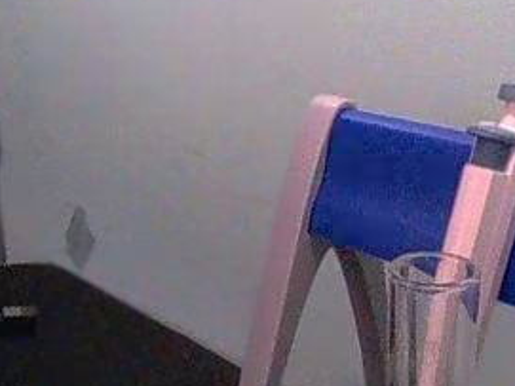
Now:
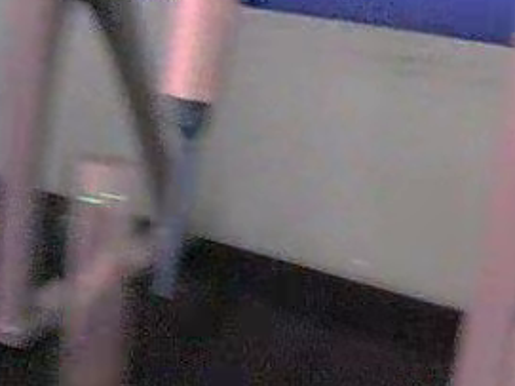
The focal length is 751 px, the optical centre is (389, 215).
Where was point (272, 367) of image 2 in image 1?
out of view
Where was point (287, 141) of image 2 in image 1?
out of view
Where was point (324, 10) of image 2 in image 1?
out of view
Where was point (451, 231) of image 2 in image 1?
out of view
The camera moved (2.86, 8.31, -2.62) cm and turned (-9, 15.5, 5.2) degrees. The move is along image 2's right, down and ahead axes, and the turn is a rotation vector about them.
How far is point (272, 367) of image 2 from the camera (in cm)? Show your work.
Match in image 1: out of view, so can't triangulate
Depth by eye ≈ 43.1 cm
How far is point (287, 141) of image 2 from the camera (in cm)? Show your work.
Match in image 1: out of view, so can't triangulate
Depth by eye ≈ 51.9 cm
